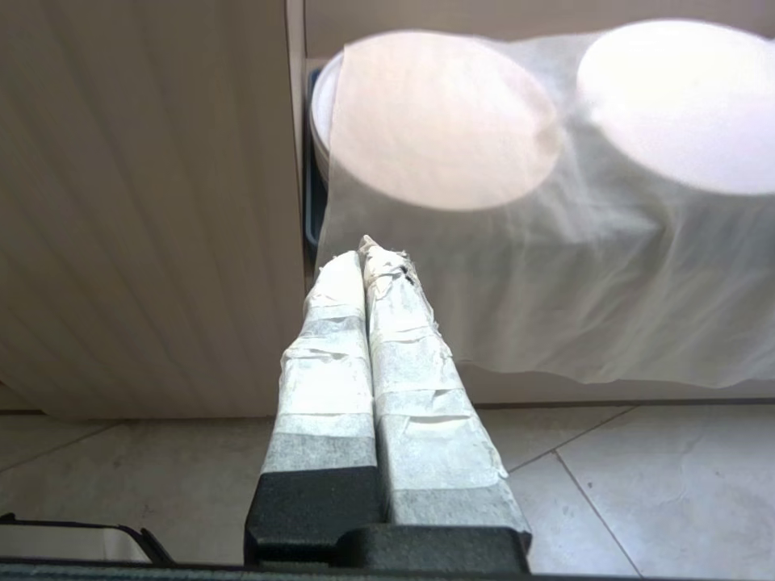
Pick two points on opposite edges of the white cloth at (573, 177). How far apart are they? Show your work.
Real size ~ 40.5 cm
Edges: (573, 35), (573, 379)
Size in pixels = 379 - 35 = 344 px
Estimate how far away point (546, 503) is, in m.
0.762
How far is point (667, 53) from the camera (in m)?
0.534
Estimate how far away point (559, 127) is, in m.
0.496
